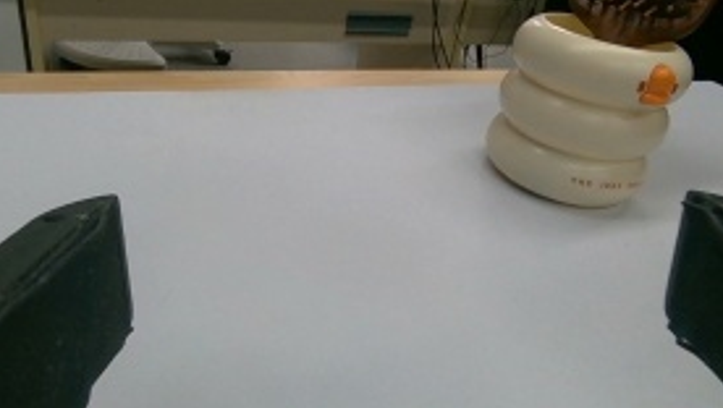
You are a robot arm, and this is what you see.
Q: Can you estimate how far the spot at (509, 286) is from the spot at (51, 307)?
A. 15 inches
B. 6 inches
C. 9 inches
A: C. 9 inches
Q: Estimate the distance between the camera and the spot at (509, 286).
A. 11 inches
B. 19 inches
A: A. 11 inches
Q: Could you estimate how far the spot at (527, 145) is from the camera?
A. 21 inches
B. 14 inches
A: B. 14 inches
